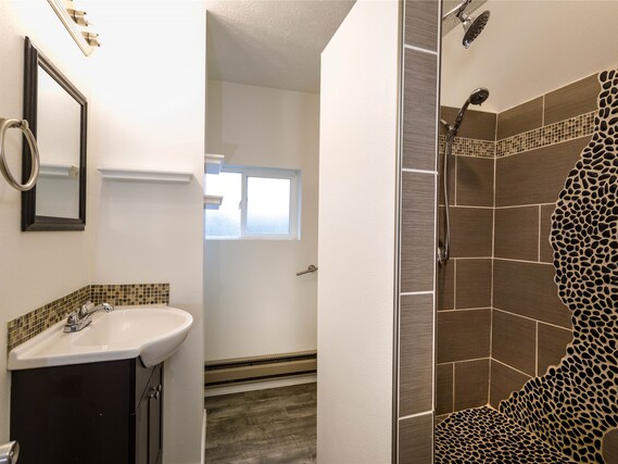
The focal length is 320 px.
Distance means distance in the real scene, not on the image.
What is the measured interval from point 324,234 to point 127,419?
1055mm

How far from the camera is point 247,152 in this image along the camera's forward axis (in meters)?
2.80

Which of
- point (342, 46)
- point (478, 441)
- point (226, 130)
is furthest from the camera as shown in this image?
point (226, 130)

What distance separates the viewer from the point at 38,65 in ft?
4.09

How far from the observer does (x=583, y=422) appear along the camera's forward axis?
4.70 feet

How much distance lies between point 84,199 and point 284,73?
1.78 meters

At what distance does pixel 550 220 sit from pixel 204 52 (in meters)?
2.10

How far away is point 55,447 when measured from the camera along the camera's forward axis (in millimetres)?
1115

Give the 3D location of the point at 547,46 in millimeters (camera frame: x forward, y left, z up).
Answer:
(1537, -1172, 910)

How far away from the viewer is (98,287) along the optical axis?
5.75 feet

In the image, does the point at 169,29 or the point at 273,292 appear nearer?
the point at 169,29

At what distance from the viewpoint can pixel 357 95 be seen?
1.17 m

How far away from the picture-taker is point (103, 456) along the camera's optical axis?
3.74 feet

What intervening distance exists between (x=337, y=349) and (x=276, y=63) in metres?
2.16

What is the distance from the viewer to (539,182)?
1.64 m

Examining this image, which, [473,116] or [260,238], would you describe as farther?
[260,238]

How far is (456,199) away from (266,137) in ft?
5.69

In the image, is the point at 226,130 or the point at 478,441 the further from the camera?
the point at 226,130

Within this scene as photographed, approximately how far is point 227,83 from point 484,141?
2108mm

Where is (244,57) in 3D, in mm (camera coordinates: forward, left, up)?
(2407, 482, 1320)

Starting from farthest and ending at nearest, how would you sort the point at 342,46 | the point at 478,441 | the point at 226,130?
1. the point at 226,130
2. the point at 478,441
3. the point at 342,46

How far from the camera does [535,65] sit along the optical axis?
160cm

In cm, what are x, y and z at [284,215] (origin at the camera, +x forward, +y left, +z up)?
(303, 24, 15)
